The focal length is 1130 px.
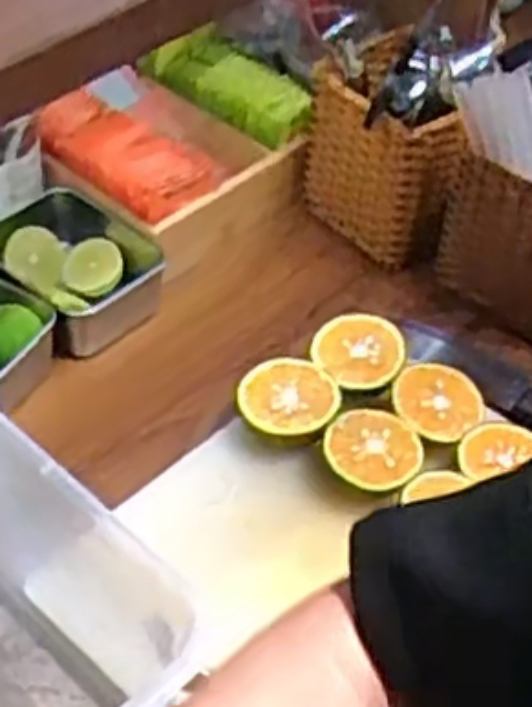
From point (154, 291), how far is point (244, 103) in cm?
21.1

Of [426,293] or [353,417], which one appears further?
[426,293]

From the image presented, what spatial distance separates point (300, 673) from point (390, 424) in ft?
1.479

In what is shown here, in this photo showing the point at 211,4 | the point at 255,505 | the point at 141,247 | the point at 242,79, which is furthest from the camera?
the point at 242,79

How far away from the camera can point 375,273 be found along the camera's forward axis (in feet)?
3.118

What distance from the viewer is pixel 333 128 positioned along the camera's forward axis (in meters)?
0.938

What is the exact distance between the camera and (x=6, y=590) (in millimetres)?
701

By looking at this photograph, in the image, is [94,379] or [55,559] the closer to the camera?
[55,559]

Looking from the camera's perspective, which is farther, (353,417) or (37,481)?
(353,417)

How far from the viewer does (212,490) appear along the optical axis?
765 millimetres

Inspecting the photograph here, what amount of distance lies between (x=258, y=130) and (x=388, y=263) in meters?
0.165

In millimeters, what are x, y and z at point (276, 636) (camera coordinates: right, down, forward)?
(3, 92, 361)

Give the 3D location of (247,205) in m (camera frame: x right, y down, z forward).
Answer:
(-0.016, -0.123, 0.947)

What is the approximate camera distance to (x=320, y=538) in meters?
0.746

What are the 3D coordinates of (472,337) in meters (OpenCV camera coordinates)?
(0.163, -0.013, 0.899)

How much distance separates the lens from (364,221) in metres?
0.940

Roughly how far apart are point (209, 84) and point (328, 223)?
0.160m

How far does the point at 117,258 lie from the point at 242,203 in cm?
11.9

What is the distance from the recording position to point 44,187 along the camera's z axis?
93.3 cm

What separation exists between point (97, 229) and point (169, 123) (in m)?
0.132

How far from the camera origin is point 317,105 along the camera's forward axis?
37.15 inches

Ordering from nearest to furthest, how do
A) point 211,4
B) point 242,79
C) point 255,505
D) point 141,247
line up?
point 211,4 → point 255,505 → point 141,247 → point 242,79

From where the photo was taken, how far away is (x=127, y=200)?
0.898 m
